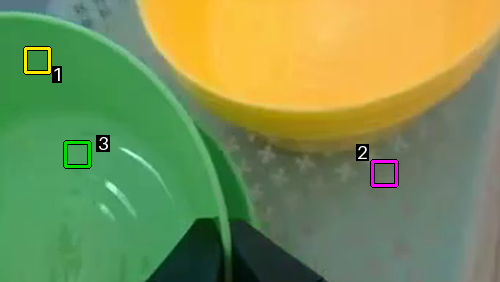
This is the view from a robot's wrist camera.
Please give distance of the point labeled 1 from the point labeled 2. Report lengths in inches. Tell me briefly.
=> 10 inches
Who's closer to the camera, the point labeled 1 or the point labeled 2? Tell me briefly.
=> Going with the point labeled 1.
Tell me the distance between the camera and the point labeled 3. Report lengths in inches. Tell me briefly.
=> Around 5 inches.
